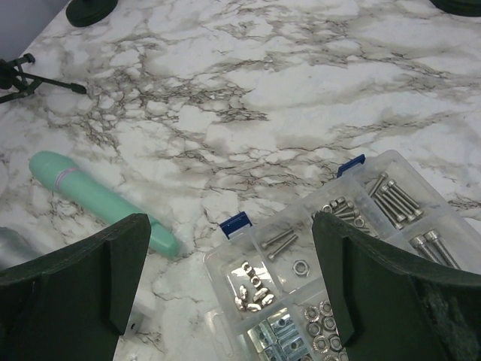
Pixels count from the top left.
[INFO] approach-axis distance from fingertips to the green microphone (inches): 6.1
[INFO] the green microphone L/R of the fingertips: left
